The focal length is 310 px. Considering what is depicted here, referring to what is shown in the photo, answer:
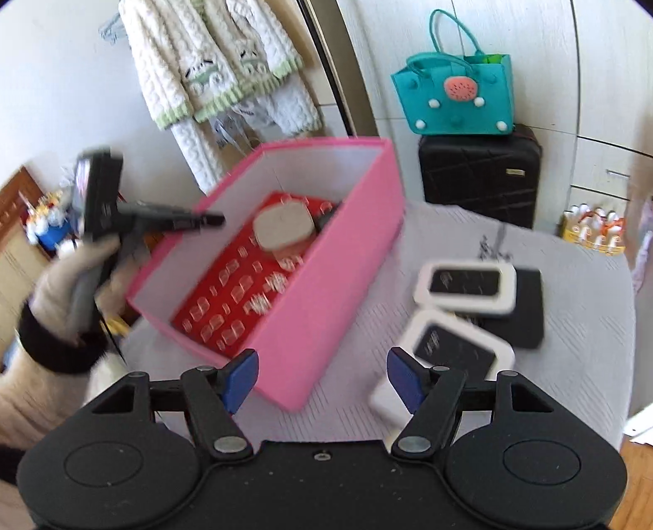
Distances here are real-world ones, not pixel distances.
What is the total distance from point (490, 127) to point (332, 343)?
0.730 meters

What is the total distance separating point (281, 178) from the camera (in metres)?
0.459

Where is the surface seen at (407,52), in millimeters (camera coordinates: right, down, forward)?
(250, -663, 778)

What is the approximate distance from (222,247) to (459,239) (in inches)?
11.96

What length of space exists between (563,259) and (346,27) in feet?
3.090

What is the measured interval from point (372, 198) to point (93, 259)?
28.1 cm

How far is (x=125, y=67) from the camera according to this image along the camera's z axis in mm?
1048

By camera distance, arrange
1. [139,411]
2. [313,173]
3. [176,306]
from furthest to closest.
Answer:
1. [313,173]
2. [176,306]
3. [139,411]

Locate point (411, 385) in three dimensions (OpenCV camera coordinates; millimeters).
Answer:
(29, 40, 96)

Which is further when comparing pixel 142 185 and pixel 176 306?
pixel 142 185

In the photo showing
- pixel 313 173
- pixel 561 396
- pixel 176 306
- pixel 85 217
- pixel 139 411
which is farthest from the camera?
pixel 313 173

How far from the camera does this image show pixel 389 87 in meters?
0.907

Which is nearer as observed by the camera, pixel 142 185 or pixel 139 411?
pixel 139 411

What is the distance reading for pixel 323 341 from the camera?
268 mm

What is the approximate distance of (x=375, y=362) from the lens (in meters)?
0.272

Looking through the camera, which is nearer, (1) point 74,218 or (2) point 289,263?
(1) point 74,218

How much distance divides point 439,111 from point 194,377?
2.781ft

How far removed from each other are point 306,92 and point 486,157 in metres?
0.805

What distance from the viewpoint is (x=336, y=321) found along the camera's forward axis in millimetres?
282

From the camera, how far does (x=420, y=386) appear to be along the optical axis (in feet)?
0.293

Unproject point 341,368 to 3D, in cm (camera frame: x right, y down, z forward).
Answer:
(1.4, 9.7, 27.9)

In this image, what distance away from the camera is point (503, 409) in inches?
2.46

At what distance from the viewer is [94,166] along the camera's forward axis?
0.202 m
